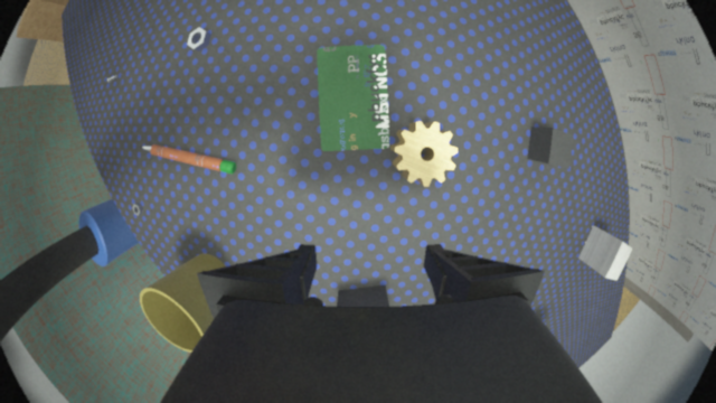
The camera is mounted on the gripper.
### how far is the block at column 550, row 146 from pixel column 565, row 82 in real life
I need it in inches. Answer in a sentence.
The distance of pixel column 565, row 82 from the block at column 550, row 146 is about 3.9 in.

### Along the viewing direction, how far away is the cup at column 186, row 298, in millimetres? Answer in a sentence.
The estimated depth of the cup at column 186, row 298 from the camera is 144 mm.

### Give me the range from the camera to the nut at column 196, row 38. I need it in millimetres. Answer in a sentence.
The nut at column 196, row 38 appears at a camera distance of 150 mm.

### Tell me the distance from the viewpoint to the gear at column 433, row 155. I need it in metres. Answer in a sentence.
The gear at column 433, row 155 has a depth from the camera of 0.168 m.

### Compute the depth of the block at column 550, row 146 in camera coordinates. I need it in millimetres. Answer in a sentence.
The camera is separated from the block at column 550, row 146 by 154 mm.

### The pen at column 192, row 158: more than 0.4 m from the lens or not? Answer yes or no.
no

